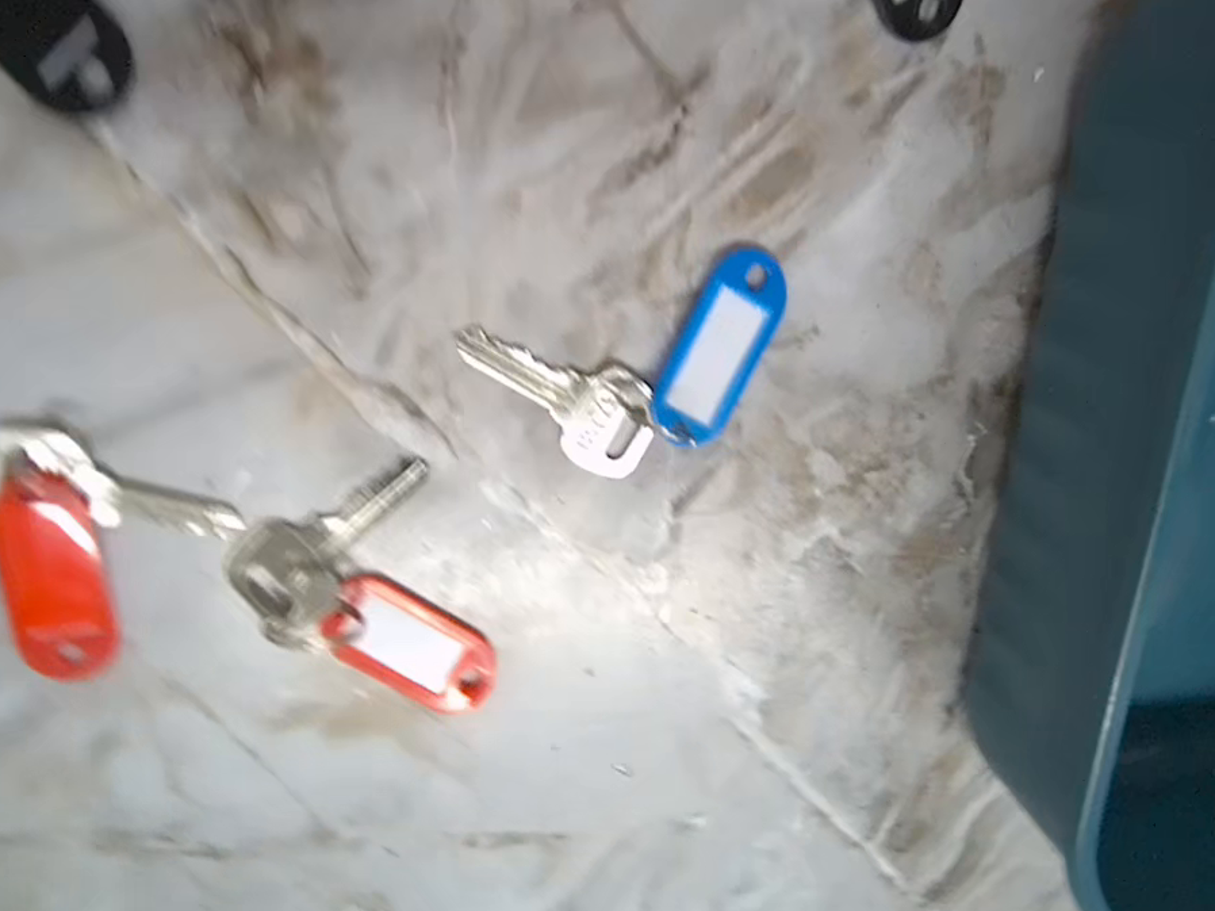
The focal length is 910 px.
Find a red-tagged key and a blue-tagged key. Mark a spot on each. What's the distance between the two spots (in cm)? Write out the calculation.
Red-tagged key: pixel (394, 638), depth ≈ 22.9 cm
Blue-tagged key: pixel (738, 312), depth ≈ 22.1 cm
Gap across the image ≈ 11.3 cm
Depth gap = 22.9 − 22.1 = 0.8 cm
Distance = √(gap across the image² + depth gap²) = √(11.3² + 0.8²) = 11.3 cm
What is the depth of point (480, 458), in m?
0.223
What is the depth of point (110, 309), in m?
0.195
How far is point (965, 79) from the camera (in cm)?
22.0
